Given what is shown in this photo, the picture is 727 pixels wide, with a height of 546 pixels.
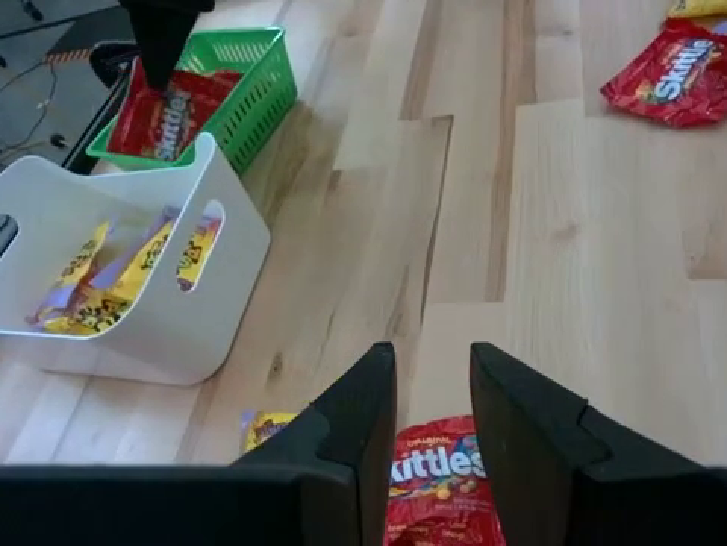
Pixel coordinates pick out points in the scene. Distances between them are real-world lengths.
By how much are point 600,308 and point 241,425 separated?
200 millimetres

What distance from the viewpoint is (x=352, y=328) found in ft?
0.928

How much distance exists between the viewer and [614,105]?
0.304 m

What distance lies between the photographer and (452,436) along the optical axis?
0.725 feet

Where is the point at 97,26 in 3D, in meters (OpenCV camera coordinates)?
(-1.812, -1.681, 3.435)

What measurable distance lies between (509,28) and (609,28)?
7.6 centimetres

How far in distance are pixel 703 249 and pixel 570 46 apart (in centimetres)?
19.4

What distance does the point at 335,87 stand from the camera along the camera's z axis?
1.397 feet

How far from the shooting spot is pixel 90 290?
0.337 m

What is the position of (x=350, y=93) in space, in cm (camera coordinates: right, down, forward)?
(-1.0, -15.0, 41.2)

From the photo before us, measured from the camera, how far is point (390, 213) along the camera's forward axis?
32.2 cm

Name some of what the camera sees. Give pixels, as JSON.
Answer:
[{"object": "yellow packet", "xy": [264, 433]}]

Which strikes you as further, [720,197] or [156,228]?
[156,228]

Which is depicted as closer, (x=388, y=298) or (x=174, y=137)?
(x=388, y=298)

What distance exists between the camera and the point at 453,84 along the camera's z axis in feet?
1.224

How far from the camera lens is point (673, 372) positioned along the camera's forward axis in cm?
20.9

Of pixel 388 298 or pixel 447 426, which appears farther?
pixel 388 298

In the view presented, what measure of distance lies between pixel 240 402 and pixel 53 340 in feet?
0.322
